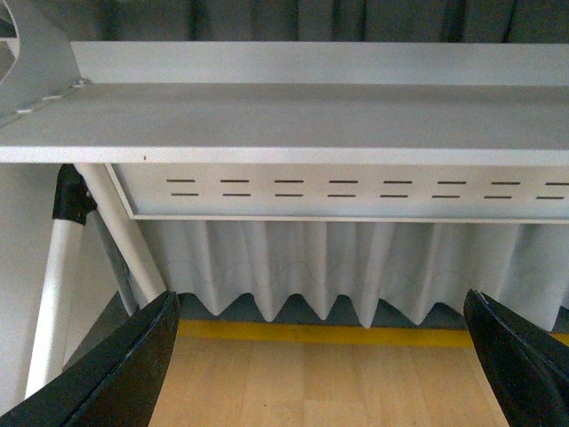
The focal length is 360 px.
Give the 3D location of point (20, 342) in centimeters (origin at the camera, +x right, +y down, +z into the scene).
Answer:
(-35.5, 16.6, 47.2)

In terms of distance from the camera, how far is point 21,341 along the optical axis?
47.5cm

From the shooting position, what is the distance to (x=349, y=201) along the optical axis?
2.006ft

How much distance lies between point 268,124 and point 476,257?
0.52 metres

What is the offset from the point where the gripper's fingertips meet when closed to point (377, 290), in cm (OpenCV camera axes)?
(18.1, 12.4, 61.9)

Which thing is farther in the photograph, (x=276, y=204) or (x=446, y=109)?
(x=276, y=204)

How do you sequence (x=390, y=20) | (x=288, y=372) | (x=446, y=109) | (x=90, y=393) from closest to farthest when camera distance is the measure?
(x=90, y=393)
(x=446, y=109)
(x=390, y=20)
(x=288, y=372)

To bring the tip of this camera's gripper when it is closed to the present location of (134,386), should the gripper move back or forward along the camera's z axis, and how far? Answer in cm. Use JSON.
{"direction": "back", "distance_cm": 2.5}

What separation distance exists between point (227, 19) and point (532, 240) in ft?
2.23

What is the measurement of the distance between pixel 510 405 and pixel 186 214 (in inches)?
22.48

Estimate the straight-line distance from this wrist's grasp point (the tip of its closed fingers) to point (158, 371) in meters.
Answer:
0.04

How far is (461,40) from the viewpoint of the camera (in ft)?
1.79

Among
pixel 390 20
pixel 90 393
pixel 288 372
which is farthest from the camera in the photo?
pixel 288 372

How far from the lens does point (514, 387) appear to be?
0.262 ft

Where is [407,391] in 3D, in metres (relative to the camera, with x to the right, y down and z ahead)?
(0.252, 0.353, 0.718)

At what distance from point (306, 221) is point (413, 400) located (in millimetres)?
419

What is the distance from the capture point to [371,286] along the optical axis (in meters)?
0.72

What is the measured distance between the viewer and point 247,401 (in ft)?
2.29

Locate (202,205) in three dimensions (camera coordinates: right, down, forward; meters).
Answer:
(-0.140, -0.023, 0.608)

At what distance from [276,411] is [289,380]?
78 mm

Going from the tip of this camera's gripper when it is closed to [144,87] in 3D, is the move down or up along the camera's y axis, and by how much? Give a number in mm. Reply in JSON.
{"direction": "up", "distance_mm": 201}

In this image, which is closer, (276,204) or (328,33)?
(328,33)

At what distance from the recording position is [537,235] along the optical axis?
681 millimetres

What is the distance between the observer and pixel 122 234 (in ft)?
1.99

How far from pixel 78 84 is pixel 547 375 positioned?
0.58 metres

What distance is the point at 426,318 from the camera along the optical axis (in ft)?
2.67
